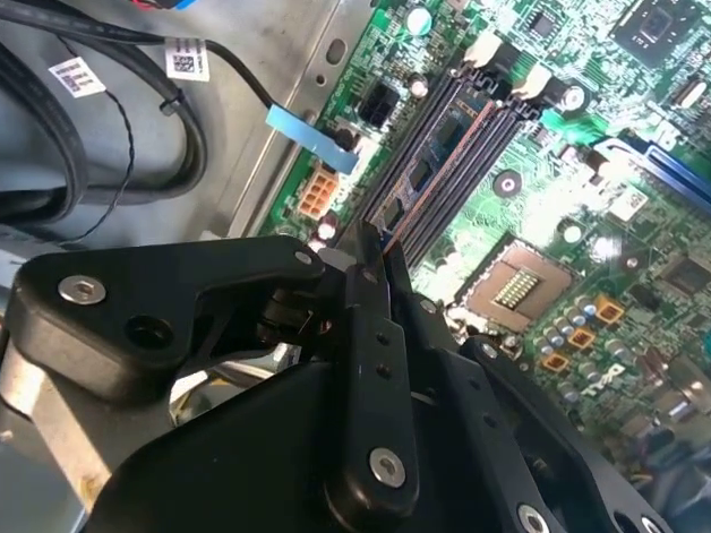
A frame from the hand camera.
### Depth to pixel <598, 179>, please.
7.2 in.

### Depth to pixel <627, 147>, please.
6.4 in.

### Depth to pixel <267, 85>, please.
7.0 in.

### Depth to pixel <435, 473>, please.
2.9 in.

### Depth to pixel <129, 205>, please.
7.6 in.

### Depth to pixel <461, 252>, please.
8.0 in.

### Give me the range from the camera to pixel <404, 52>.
6.2 in.

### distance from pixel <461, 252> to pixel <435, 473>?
5.5 in.

